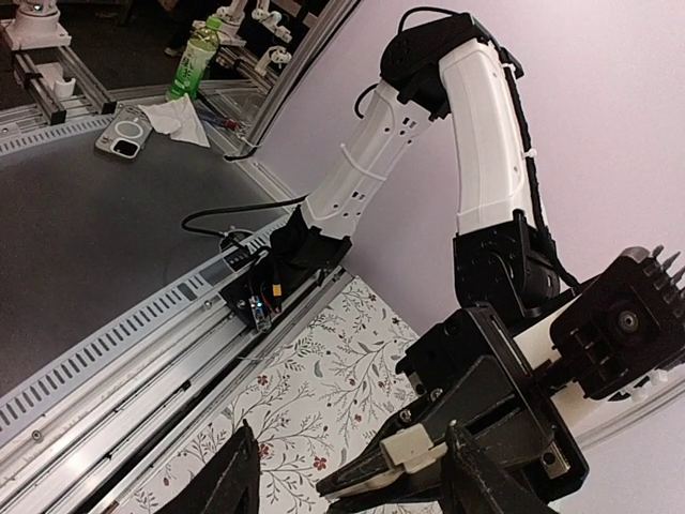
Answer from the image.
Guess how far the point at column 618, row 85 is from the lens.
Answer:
0.418 m
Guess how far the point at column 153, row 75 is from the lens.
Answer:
2.176 m
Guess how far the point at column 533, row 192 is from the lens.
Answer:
0.249 m
